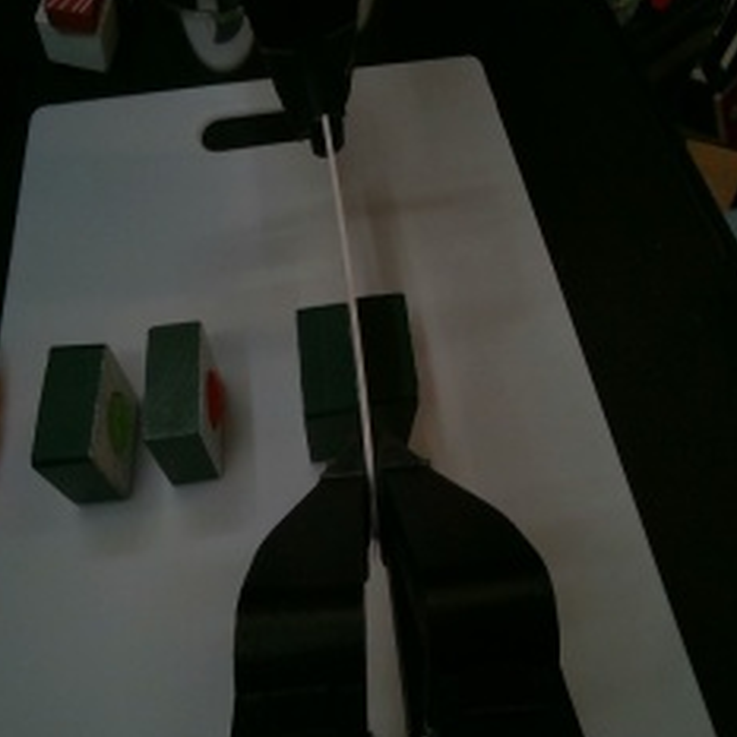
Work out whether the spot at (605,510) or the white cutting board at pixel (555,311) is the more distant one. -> The white cutting board at pixel (555,311)
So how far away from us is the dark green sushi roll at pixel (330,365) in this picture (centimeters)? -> 18.5 cm
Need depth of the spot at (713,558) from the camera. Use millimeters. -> 209 mm
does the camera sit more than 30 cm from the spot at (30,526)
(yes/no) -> No
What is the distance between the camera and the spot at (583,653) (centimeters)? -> 19.2 cm
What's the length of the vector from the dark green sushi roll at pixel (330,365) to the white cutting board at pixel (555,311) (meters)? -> 0.127 m
